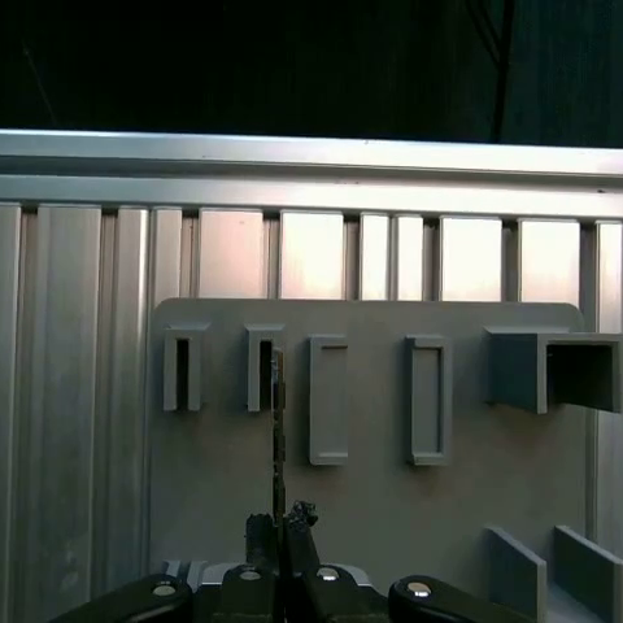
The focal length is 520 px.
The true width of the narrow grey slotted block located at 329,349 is 16 mm.
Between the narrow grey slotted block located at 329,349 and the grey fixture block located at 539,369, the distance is 87 mm.
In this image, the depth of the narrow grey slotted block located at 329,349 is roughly 237 mm.
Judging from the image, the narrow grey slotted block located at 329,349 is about 59 mm long.
